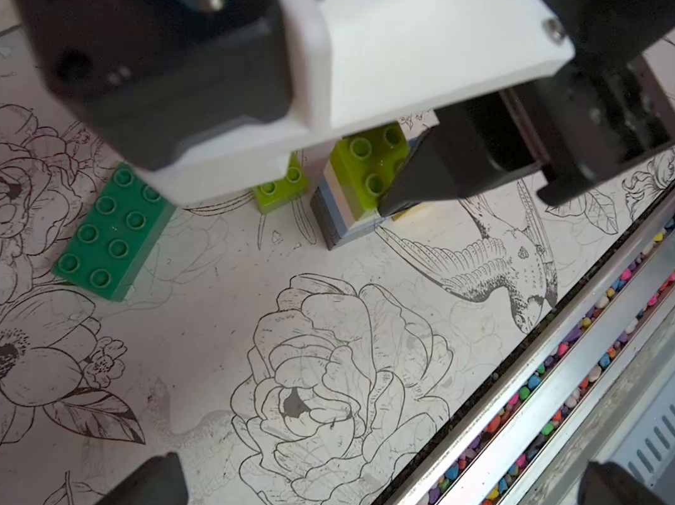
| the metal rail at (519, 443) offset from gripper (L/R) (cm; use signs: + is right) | 8.9 |
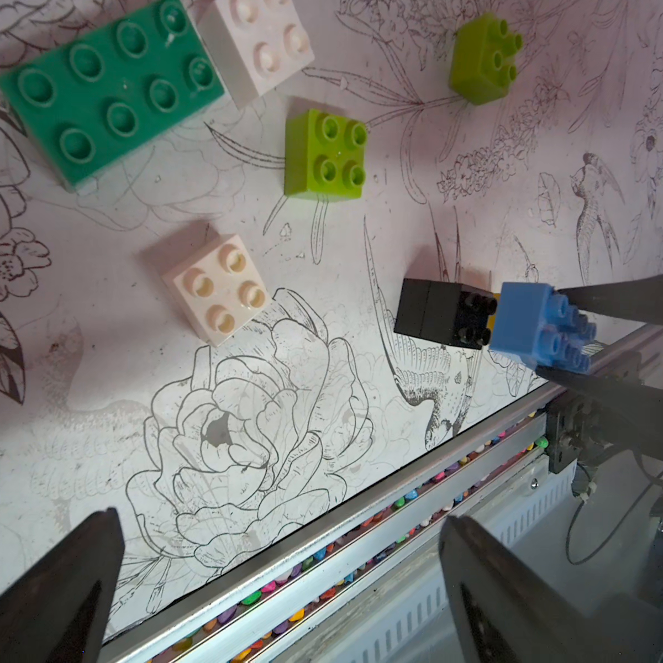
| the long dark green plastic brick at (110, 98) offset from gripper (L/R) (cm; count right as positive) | -5.5 |
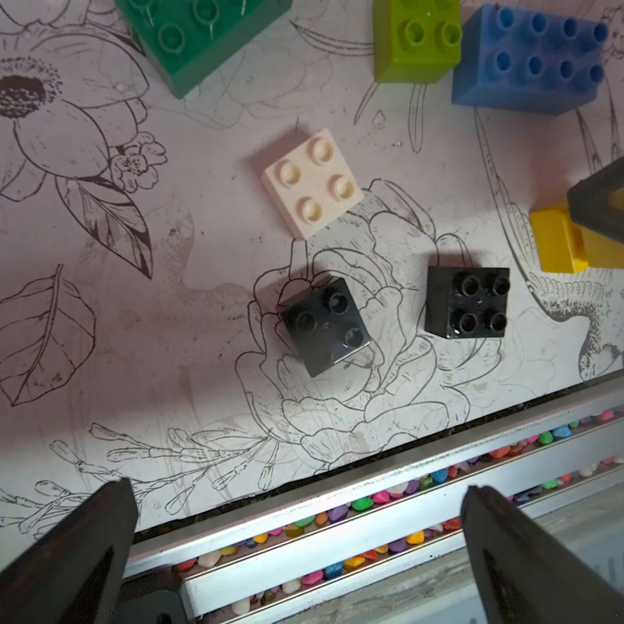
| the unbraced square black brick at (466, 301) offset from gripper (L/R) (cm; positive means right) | 7.7 |
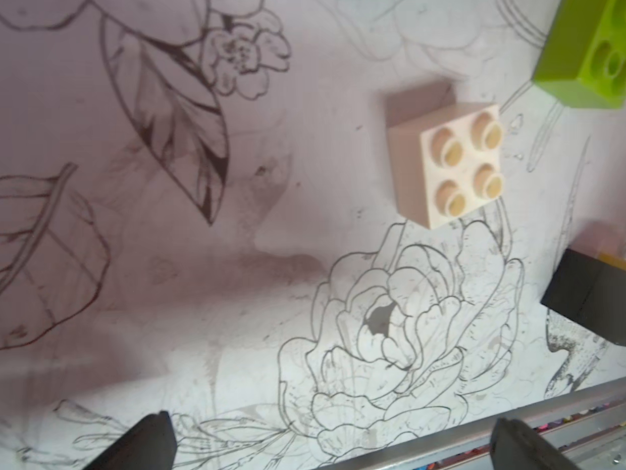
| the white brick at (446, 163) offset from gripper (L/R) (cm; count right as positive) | 3.4 |
